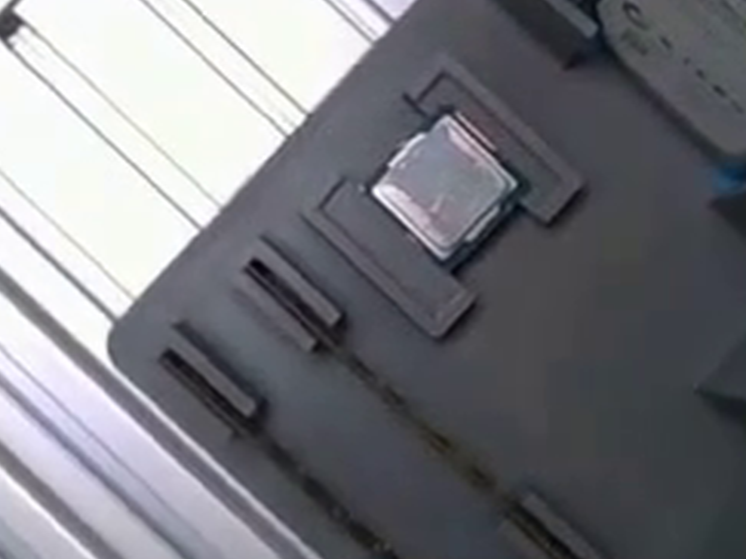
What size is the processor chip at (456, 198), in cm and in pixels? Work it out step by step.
True span ≈ 3.4 cm
Endpoints: (403, 145), (486, 228)
Span in the image = √((486 − 403)² + (228 − 145)²) = 117 px
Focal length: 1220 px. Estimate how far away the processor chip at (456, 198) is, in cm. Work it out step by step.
Distance from the camera = focal length × true span / span in the image = 1220 × 3.4 / 117 = 35.5 cm
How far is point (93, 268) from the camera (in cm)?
37.6
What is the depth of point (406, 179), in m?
0.357
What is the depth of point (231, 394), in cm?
34.7
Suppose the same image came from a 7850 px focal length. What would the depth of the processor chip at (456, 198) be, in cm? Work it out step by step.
Distance from the camera = focal length × true span / span in the image = 7850 × 3.4 / 117 = 228.1 cm
